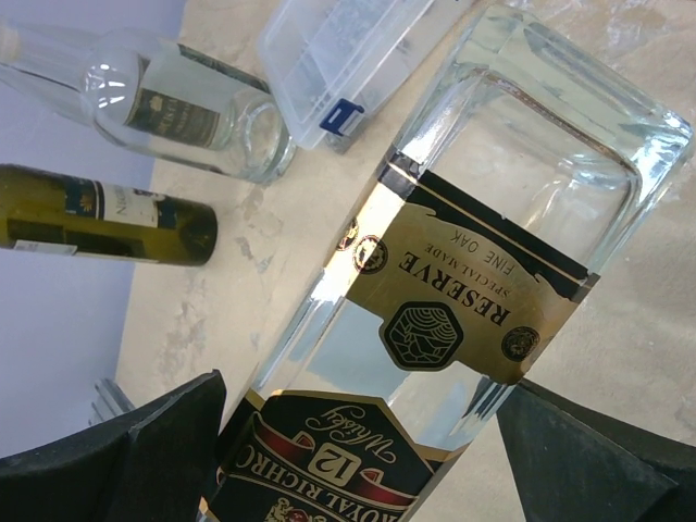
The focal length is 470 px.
Query: If the robot picked up the wine bottle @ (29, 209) and carried it over to the brown label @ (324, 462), would it move up or down in the image?
Result: Down
Query: When the wine bottle is moved to the brown label, does it go right or left in the photo?
Result: Right
Query: Is 0.54 metres of forward travel too little to carry the fingertips to the point where they line up with the wine bottle? Write 1 for yes and 0 for no.
Result: 0
